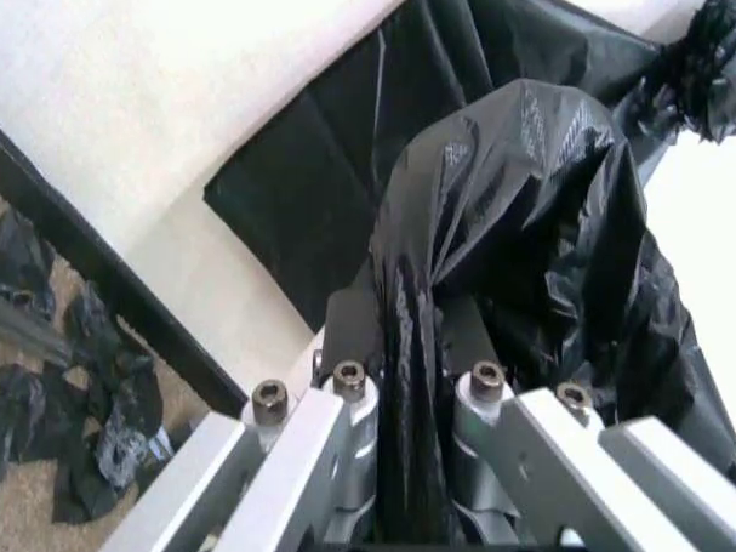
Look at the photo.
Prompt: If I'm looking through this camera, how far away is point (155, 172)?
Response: Approx. 0.366 metres.

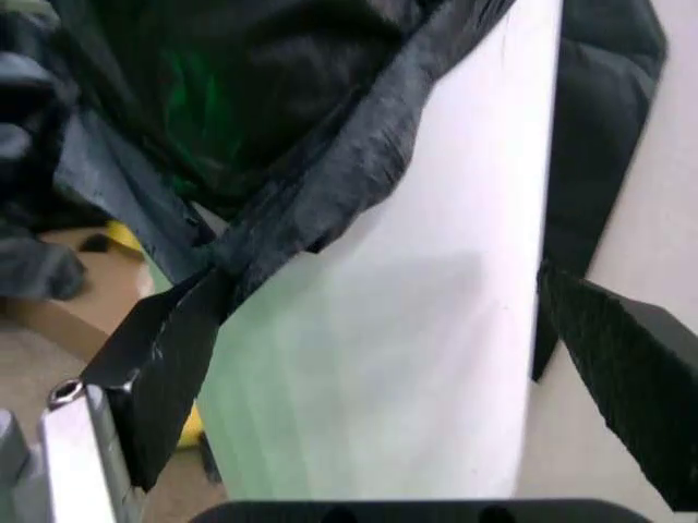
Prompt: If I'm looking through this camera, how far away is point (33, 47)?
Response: Approx. 0.670 metres.

